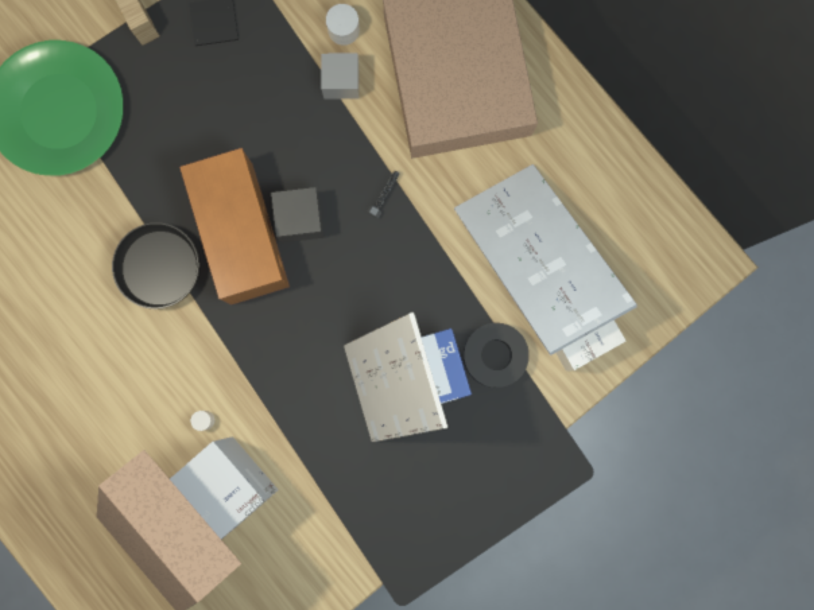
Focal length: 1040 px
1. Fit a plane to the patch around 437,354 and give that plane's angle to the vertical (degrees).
90
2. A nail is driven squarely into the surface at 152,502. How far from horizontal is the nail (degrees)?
68
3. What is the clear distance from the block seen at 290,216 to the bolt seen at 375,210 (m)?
0.048
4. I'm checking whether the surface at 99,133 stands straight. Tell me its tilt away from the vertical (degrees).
63
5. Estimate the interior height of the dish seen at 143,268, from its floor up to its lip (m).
0.020
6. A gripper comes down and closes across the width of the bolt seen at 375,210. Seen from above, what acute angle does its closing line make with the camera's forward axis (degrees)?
61
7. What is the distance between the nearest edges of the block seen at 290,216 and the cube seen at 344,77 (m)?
0.105
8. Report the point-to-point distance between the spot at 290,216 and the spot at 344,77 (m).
0.156
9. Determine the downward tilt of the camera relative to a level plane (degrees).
85
